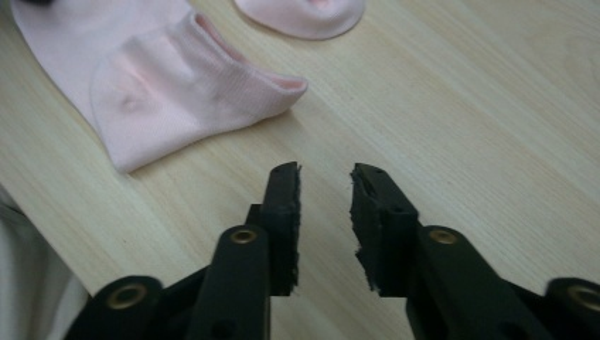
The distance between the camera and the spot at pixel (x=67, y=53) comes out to 16.1cm.
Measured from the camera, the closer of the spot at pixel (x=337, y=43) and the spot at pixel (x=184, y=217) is the spot at pixel (x=184, y=217).
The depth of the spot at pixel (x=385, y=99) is 15.6cm.
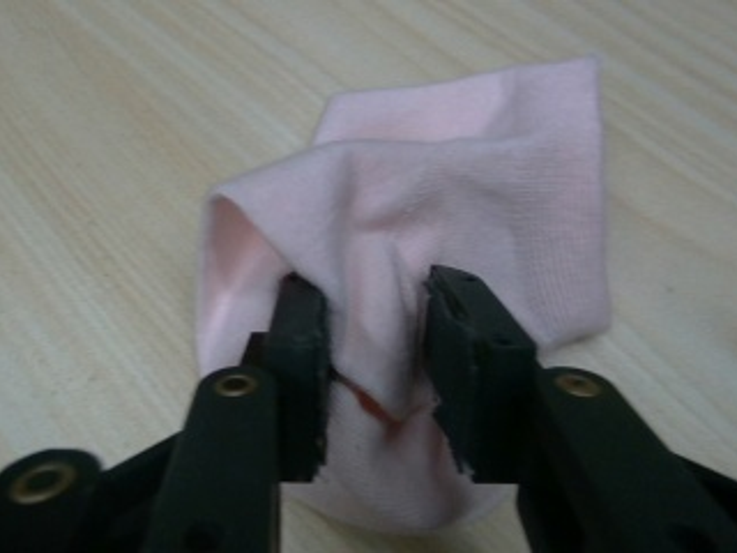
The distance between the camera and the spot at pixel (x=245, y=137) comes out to 13.5cm.
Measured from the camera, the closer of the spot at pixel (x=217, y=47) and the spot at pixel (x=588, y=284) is the spot at pixel (x=588, y=284).
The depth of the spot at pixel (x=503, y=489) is 9.3cm.
